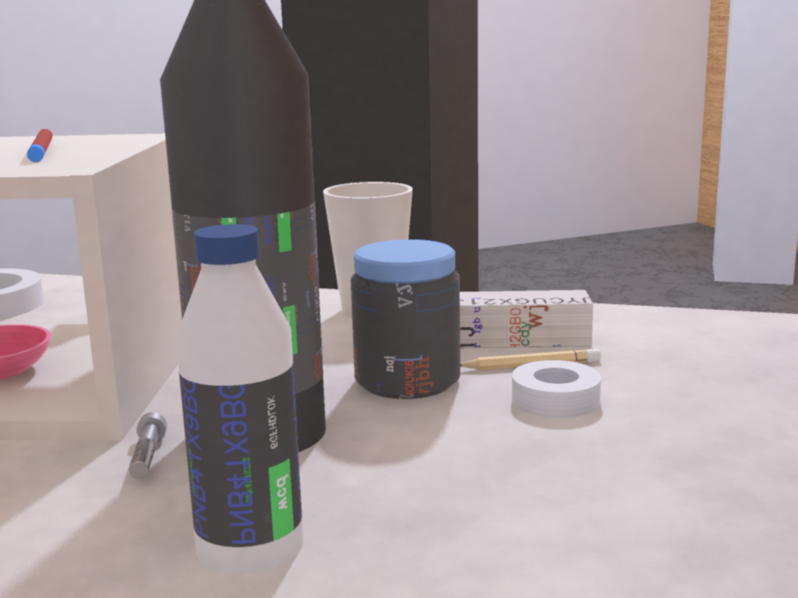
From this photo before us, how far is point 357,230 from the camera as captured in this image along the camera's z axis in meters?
0.857

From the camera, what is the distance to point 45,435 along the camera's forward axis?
2.140 ft

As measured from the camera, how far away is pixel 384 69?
2129mm

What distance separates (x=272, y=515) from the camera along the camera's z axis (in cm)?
48.8

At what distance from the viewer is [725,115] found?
3.417 meters

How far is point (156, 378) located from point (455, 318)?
22.6 centimetres

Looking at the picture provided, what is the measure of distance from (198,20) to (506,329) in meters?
0.364

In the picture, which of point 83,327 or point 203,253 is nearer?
point 203,253

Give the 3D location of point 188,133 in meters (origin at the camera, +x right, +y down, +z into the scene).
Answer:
(-0.120, -0.095, 0.563)

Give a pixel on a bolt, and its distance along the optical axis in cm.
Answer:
(146,443), 61.0 cm

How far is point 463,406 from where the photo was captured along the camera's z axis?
69.0 cm

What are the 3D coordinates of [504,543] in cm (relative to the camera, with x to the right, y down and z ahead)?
(5.5, 12.8, 51.3)

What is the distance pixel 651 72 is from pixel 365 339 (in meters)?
3.871

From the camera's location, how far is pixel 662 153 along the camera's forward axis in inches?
173.01

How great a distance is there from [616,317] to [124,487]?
472 mm

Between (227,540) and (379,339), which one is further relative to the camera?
(379,339)

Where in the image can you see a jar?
(406, 318)

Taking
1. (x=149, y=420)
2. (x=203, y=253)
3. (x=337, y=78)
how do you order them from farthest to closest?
(x=337, y=78) > (x=149, y=420) > (x=203, y=253)

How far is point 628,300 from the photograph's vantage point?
3.398 m
